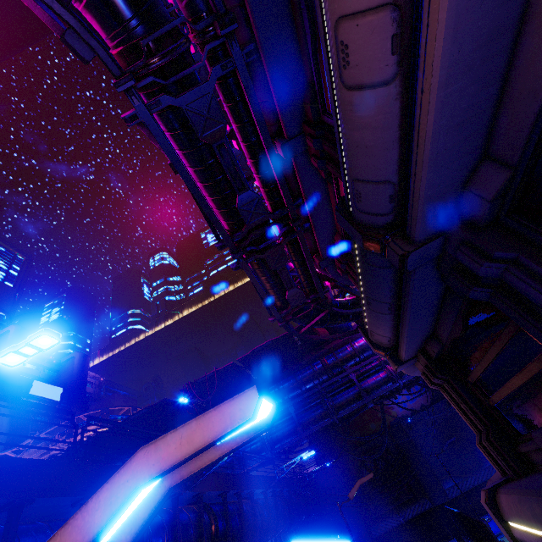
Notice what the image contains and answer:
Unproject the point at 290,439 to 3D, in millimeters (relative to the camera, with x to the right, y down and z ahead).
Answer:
(1321, 11650, 18781)

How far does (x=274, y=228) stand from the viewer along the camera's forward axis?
706 inches

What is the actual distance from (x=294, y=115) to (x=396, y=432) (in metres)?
30.2

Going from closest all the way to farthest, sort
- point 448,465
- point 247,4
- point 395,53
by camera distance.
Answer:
point 395,53 < point 247,4 < point 448,465

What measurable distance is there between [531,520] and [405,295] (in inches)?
155

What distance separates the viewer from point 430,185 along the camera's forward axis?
3.21 metres

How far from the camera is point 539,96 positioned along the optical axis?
94.8 inches

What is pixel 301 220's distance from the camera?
8633mm

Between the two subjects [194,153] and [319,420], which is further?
[319,420]

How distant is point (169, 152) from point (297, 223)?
4226mm

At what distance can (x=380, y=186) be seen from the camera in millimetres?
3756

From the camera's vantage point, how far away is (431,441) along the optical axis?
81.0 ft

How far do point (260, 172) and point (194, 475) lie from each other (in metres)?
7.31

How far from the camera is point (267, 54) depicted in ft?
18.8

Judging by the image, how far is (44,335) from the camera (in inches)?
133

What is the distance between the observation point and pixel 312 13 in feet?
16.5

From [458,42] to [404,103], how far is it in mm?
720

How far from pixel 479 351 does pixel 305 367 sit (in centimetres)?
1765

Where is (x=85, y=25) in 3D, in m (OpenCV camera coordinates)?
(-2.99, -3.97, 4.38)

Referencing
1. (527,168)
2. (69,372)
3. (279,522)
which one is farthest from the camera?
(69,372)

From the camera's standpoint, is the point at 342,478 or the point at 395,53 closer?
the point at 395,53

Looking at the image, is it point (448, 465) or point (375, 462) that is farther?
point (375, 462)

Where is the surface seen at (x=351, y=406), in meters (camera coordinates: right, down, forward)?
(5.54, 9.35, 18.77)
